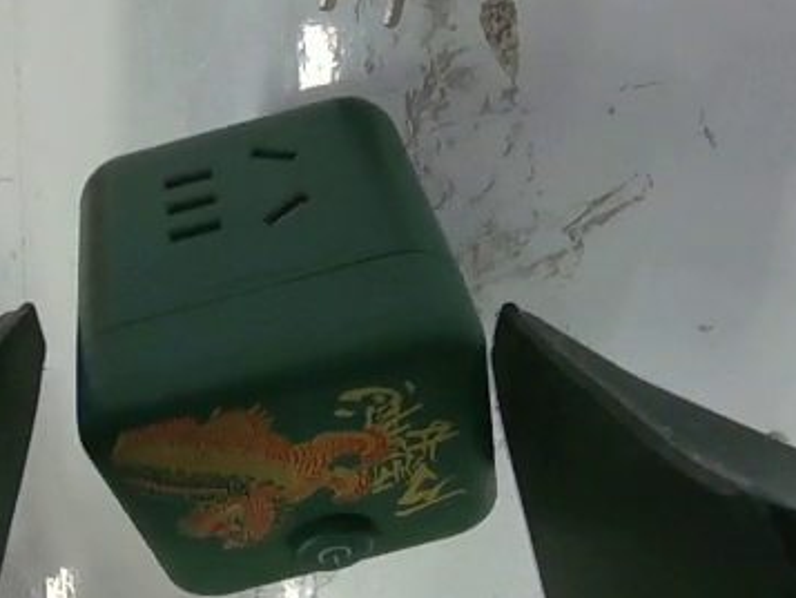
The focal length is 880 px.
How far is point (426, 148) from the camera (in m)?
0.177
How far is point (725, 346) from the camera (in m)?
0.164
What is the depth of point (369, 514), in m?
0.134
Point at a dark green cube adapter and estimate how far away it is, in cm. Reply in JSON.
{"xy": [284, 367], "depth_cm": 11.3}
